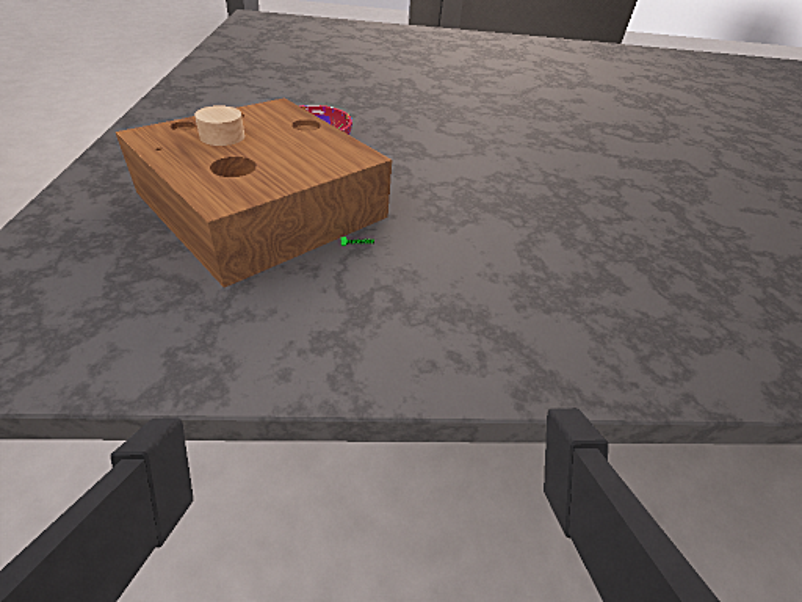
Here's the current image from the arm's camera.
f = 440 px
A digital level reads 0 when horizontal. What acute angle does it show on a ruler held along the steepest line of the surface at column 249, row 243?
90°
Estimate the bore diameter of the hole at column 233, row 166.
3.9 centimeters
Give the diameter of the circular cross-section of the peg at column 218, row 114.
4.2 centimeters
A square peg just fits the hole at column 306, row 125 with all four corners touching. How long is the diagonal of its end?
3.0 centimeters
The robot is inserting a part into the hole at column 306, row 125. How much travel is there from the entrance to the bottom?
0.6 centimeters
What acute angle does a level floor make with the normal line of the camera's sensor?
43°
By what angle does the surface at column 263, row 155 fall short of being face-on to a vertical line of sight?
1°
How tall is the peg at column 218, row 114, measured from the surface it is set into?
2.2 centimeters
